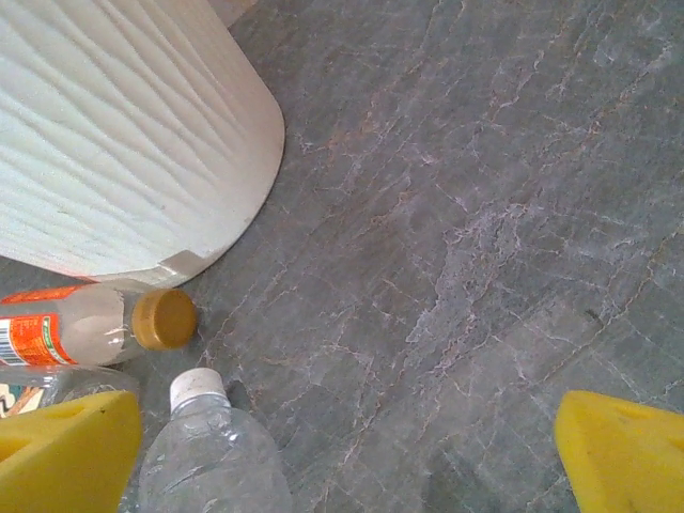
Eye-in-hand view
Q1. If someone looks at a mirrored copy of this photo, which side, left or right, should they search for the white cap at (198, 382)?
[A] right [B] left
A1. A

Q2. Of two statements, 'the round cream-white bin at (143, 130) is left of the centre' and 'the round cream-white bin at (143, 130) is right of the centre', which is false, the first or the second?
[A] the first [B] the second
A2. B

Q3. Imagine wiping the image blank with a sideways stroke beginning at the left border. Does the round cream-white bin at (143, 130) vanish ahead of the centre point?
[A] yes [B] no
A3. A

